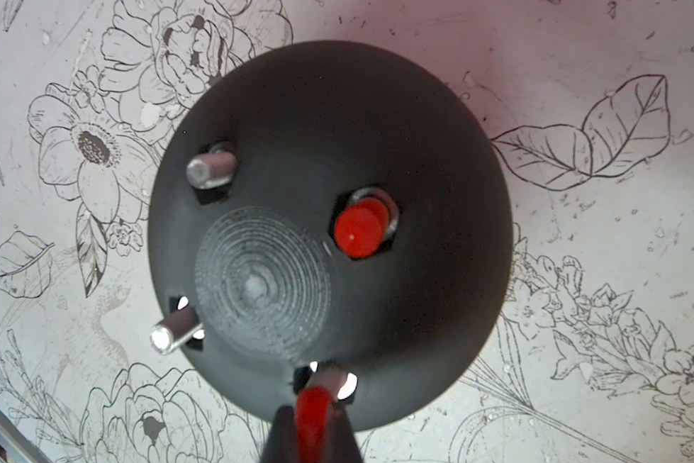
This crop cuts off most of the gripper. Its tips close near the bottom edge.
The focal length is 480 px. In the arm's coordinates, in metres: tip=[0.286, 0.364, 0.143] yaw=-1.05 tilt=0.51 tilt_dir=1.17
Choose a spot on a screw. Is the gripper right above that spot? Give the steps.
Screw: pixel (330, 378)
Where the gripper would land: (331, 395)
Error right in the image ≈ 0.000 m
Error up in the image ≈ 0.004 m
Image right, in the arm's axes = (cos(yaw), sin(yaw)) = (cos(-1.05), sin(-1.05)) = (0.498, -0.867)
Image up, in the arm's axes = (-sin(yaw), cos(yaw)) = (0.867, 0.498)
Move = error right × image right + error up × image up = 0.000 × (0.498, -0.867) + 0.004 × (0.867, 0.498) = (0.003, 0.002) m
Target = tip + move = (0.286, 0.364) + (0.003, 0.002) = (0.289, 0.366) m
Distance to move = √(0.003² + 0.002²) = 0.004 m
Lined up (within 0.02 m)? 0.004 < 0.02, so yes
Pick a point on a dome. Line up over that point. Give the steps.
Dome: pixel (413, 113)
Where the gripper would land: (331, 395)
Error right in the image ≈ 0.015 m
Error up in the image ≈ 0.061 m
Image right, in the arm's axes = (cos(yaw), sin(yaw)) = (cos(-1.05), sin(-1.05)) = (0.498, -0.867)
Image up, in the arm's axes = (-sin(yaw), cos(yaw)) = (0.867, 0.498)
Move = error right × image right + error up × image up = 0.015 × (0.498, -0.867) + 0.061 × (0.867, 0.498) = (0.060, 0.017) m
Target = tip + move = (0.286, 0.364) + (0.060, 0.017) = (0.346, 0.381) m
Distance to move = √(0.060² + 0.017²) = 0.062 m
Already lined up (within 0.02 m)? 0.062 ≥ 0.02, so no
